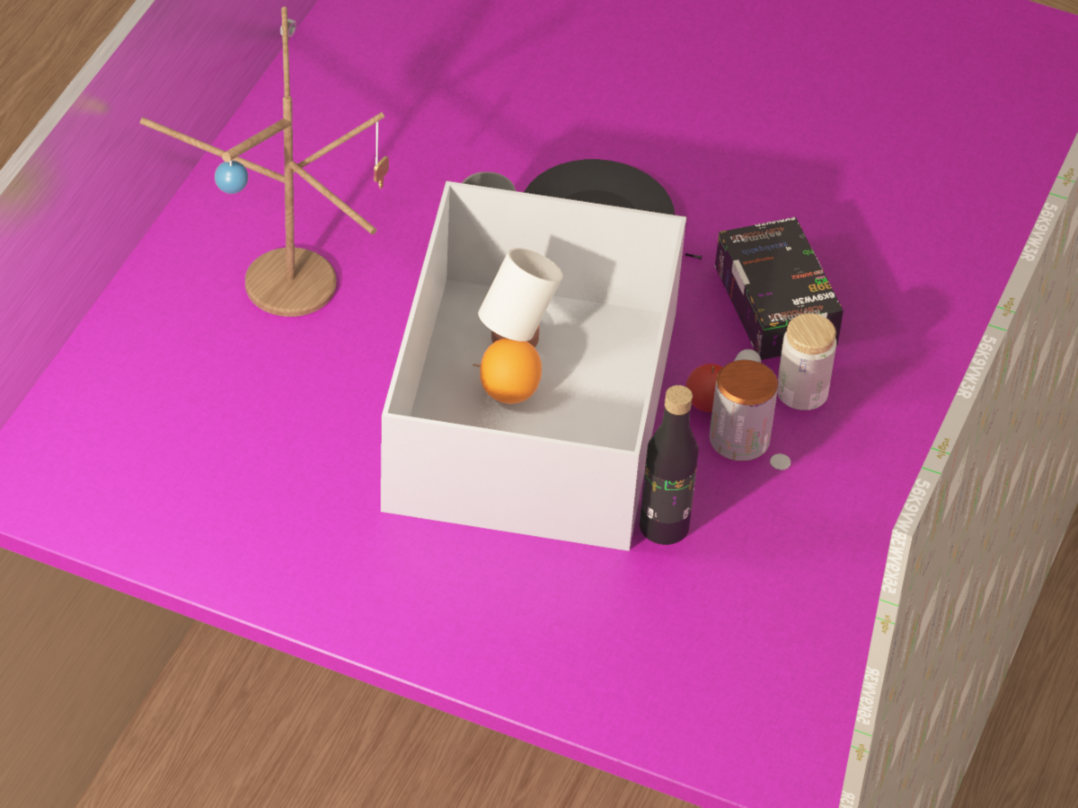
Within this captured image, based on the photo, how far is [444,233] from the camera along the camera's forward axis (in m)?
4.029

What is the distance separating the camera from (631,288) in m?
4.087

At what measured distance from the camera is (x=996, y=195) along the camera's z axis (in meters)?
4.286

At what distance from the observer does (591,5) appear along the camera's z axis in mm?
4507

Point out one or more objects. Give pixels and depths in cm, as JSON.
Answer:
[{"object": "key", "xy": [381, 171], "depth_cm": 403.1}, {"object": "jar", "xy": [807, 362], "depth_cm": 393.9}]

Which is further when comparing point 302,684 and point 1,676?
point 302,684

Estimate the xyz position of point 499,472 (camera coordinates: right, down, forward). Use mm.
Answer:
(-46, 80, 3781)

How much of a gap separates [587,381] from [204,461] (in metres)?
0.486

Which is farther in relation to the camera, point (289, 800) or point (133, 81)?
point (289, 800)

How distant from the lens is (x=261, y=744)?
4.713m

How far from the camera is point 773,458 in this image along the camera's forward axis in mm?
3951

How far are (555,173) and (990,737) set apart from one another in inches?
45.28

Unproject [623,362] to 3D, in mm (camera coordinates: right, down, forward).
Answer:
(106, -52, 4047)

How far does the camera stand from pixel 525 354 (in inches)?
155.28

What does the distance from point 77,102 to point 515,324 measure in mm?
588

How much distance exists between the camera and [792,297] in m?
4.051

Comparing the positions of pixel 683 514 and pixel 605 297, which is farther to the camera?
pixel 605 297

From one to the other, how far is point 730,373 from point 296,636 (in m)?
0.615
